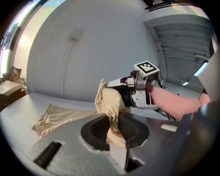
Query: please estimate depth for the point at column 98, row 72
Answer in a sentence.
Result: Seen from the camera, the point at column 98, row 72 lies at a depth of 451 mm.
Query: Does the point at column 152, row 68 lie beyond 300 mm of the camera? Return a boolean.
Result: false
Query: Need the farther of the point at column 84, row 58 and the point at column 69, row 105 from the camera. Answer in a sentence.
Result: As for the point at column 84, row 58 and the point at column 69, row 105, the farther away is the point at column 84, row 58.
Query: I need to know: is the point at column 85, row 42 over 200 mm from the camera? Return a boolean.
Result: true
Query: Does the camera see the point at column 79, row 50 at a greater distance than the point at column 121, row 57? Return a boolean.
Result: false
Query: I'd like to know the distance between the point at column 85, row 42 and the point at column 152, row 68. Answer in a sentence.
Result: The actual distance between the point at column 85, row 42 and the point at column 152, row 68 is close to 496 mm.
